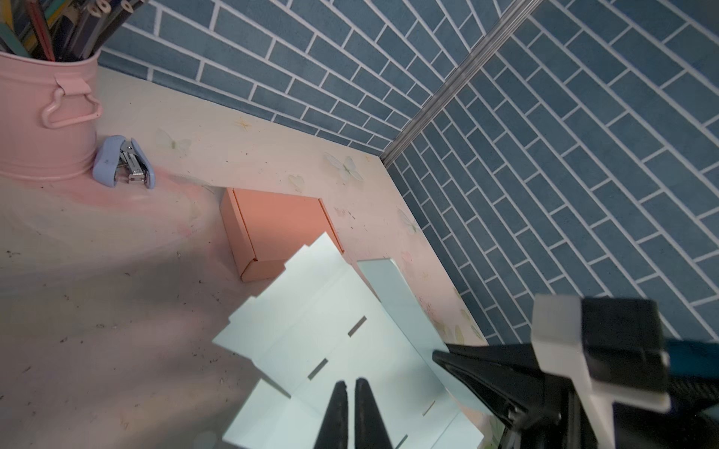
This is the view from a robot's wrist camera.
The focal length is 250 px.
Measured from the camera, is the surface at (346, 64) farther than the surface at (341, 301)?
yep
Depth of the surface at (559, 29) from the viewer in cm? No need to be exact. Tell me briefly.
57 centimeters or so.
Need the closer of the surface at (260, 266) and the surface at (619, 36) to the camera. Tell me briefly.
The surface at (260, 266) is closer to the camera.
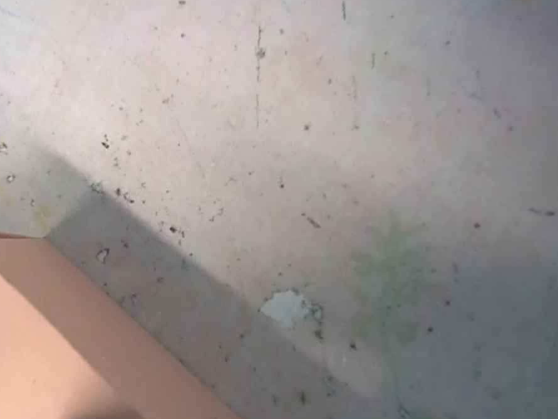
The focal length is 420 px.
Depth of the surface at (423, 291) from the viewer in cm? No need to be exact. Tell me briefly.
13 centimeters or so.
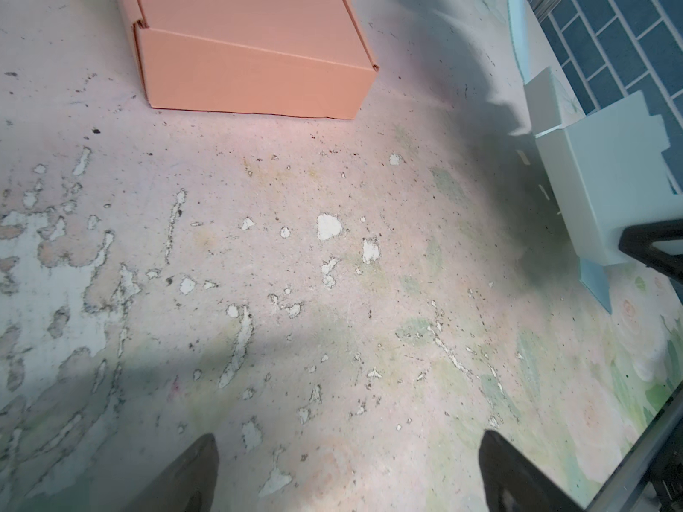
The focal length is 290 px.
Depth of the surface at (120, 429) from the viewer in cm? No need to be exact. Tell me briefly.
12 centimeters or so.
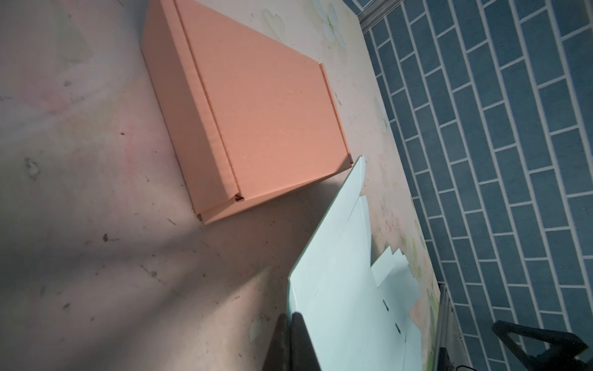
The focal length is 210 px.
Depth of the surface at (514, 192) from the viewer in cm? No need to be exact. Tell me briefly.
48 centimeters or so.
